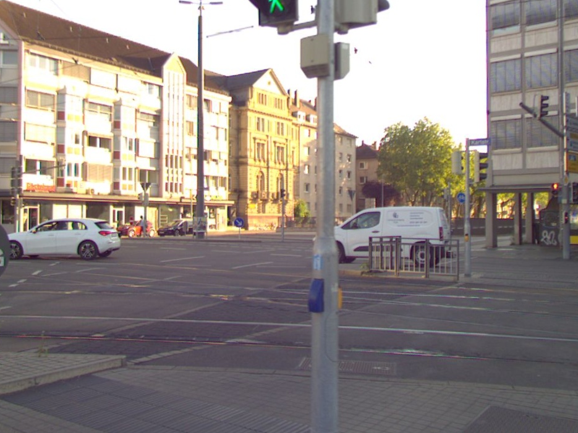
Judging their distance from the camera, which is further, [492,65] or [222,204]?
[222,204]

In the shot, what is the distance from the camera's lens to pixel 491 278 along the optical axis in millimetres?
16098

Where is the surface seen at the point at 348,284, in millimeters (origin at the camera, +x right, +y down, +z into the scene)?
(1399, 1559, 14841)

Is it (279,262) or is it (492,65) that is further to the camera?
(492,65)

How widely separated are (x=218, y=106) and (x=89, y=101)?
64.9 ft

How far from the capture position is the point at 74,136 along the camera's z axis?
56.2 meters

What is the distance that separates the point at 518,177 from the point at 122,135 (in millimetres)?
40741

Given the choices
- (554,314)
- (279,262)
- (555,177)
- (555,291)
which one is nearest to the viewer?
(554,314)

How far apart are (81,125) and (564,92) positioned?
138 ft

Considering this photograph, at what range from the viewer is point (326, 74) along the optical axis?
11.6 ft

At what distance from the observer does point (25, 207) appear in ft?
172

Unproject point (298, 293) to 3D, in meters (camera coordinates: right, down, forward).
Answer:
(0.17, 1.52, 12.62)

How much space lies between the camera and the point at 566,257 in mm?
28476

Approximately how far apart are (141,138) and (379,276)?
52078 millimetres

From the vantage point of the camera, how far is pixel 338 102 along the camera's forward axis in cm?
358

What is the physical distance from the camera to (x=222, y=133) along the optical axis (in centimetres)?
7655

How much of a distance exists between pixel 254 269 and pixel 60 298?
794 centimetres

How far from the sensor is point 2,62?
51297 mm

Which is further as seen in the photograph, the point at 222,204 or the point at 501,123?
the point at 222,204

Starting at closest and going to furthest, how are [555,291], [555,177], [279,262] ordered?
[555,291] → [279,262] → [555,177]

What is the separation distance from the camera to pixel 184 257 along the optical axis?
23266 millimetres

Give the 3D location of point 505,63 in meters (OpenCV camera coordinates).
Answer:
(11.36, -7.85, 33.08)

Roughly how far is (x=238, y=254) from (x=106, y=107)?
4056cm
